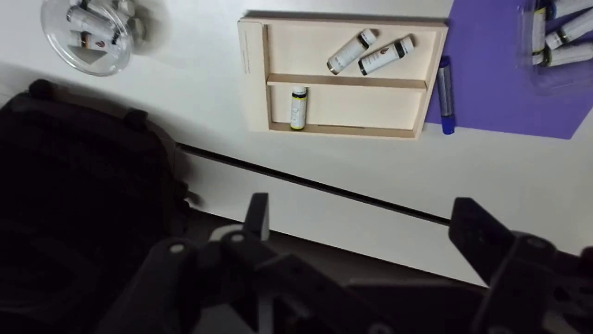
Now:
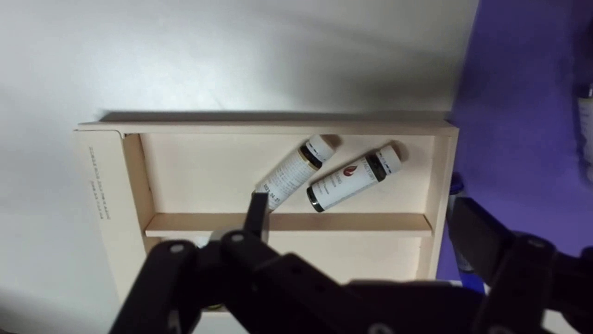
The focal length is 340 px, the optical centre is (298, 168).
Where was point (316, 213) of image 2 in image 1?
[362, 76]
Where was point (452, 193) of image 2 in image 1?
[441, 66]
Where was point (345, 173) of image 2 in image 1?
[381, 52]
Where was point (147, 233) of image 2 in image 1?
[267, 83]
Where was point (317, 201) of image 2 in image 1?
[363, 68]
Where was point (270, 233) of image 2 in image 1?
[334, 85]
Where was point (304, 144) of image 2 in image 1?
[359, 34]
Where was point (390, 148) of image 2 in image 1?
[409, 38]
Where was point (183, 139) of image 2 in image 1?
[291, 29]
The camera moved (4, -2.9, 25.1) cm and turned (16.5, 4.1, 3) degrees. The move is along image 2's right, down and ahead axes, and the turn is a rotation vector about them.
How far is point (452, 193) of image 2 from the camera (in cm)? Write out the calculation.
Same point in image 1: (441, 66)
Lens distortion: small
Without the rotation = (441, 66) rotated by (-16.5, -4.1, -3) degrees = (405, 162)
Shift in x = 405 - 452 = -47 px
Pixels from centre = 405 - 298 = 107 px
Depth = (focal length × move right - pixels from centre × move ahead) / shift = (340 × 4 - 107 × 25.1) / (-47) = (1360 - 2685.7) / (-47) = -1325.7 / (-47) = 28.2 cm
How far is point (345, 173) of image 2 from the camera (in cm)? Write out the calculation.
Same point in image 1: (381, 52)
Lens distortion: small
Without the rotation = (381, 52) rotated by (-16.5, -4.1, -3) degrees = (348, 152)
Shift in y = 152 - 173 = -21 px
Pixels from centre = 152 - 168 = -16 px
Depth = (focal length × move down - pixels from centre × move ahead) / shift = (340 × (-2.9) - (-16) × 25.1) / (-21) = (-986 - (-401.6)) / (-21) = -584.4 / (-21) = 27.8 cm
